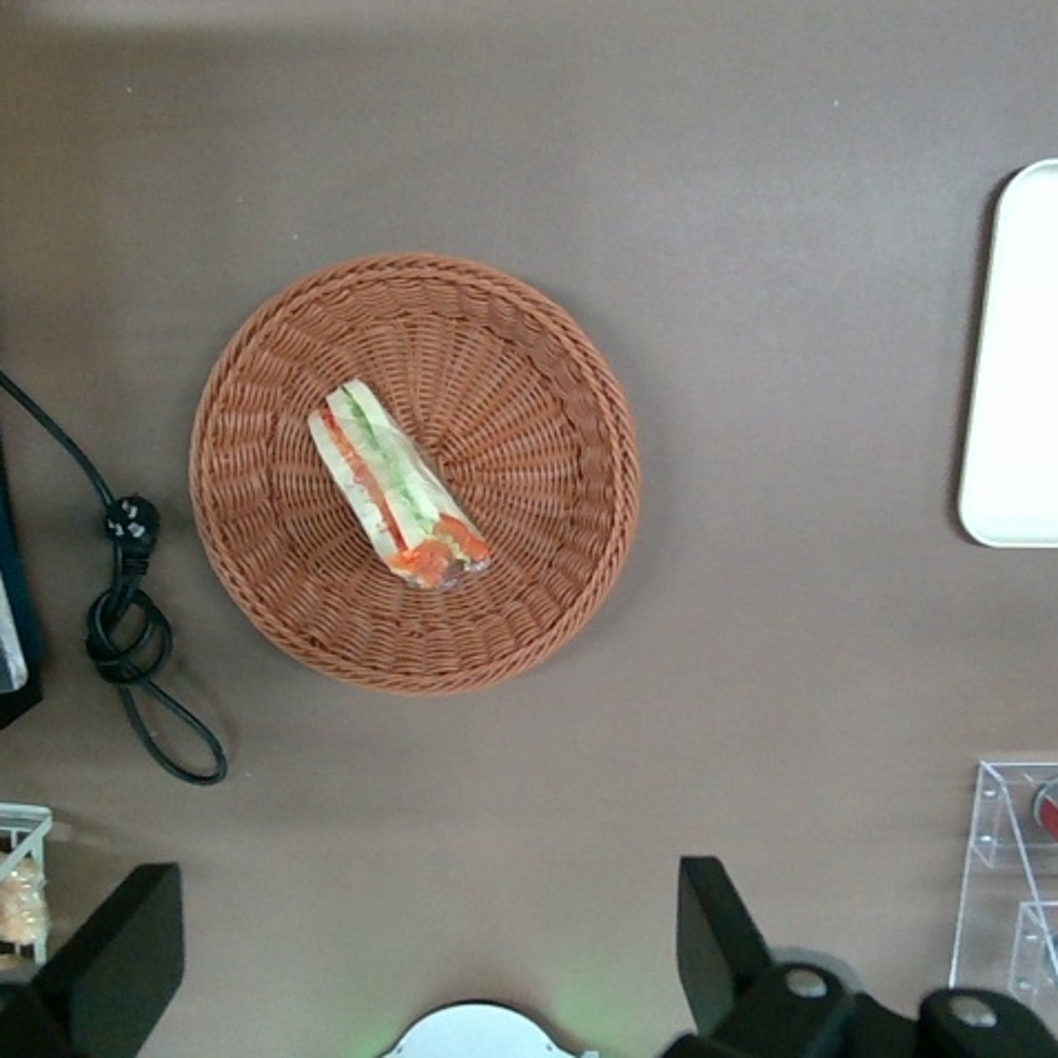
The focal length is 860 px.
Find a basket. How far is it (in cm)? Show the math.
Position in the image: (482, 369)
Opposite edges: (191, 474), (637, 474)
Apparent size = 637 - 191 = 446 px
Actual size ≈ 29.3 cm
Distance from the camera = focal length * actual size / apparent size = 860 * 29.3 / 446 = 56.5 cm
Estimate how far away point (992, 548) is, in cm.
63.9
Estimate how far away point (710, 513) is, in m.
0.63
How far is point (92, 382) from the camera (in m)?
0.60
